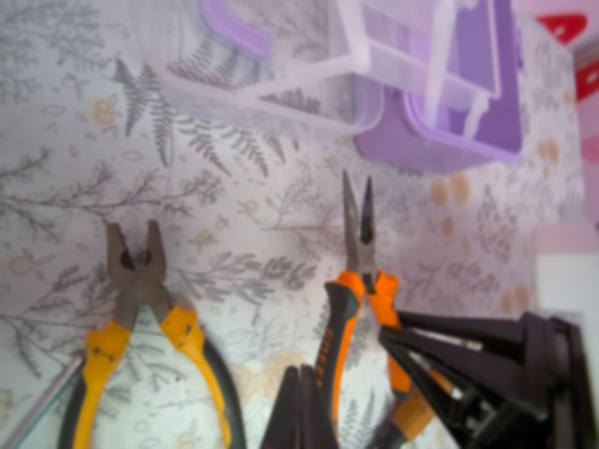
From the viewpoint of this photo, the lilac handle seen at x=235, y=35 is 8 in away.
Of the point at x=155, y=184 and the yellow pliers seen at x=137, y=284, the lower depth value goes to the yellow pliers seen at x=137, y=284.
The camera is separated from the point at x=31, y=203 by 6 in.
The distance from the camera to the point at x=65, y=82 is 6 in.
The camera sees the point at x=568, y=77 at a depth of 20 in.
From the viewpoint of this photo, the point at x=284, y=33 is 9 in away.
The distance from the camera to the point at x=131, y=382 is 6 in.
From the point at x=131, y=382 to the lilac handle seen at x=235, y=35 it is 9 in.
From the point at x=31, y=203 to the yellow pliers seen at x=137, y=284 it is 3 in.
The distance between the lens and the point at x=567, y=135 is 19 in.
